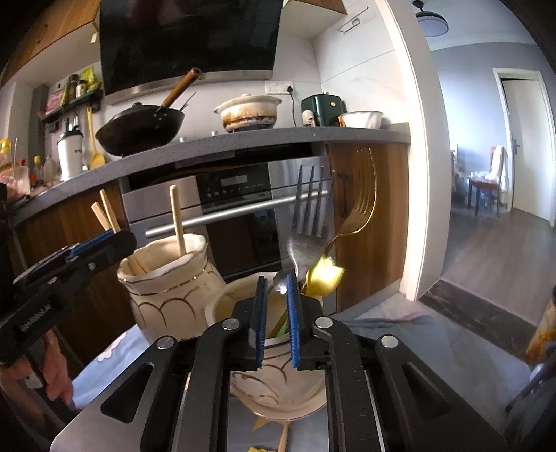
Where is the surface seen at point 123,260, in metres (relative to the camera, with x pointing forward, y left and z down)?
(0.146, 0.131, 0.026)

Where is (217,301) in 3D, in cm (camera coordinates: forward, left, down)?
(14.4, 4.4, 5.1)

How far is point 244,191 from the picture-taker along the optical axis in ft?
1.784

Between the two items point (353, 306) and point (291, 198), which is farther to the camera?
point (353, 306)

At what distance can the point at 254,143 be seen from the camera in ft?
1.619

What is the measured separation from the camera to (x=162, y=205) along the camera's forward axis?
0.470m

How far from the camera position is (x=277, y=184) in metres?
0.572

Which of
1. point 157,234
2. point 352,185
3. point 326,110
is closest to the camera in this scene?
point 157,234

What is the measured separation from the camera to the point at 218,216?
49.0 cm

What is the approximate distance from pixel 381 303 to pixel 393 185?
57.1cm

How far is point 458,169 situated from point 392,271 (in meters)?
2.464

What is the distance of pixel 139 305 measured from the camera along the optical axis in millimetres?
126

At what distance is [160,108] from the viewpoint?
503 millimetres

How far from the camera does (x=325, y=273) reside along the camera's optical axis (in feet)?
0.447

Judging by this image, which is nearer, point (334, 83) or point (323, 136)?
point (323, 136)

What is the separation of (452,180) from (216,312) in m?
2.931

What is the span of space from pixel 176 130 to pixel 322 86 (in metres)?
0.957
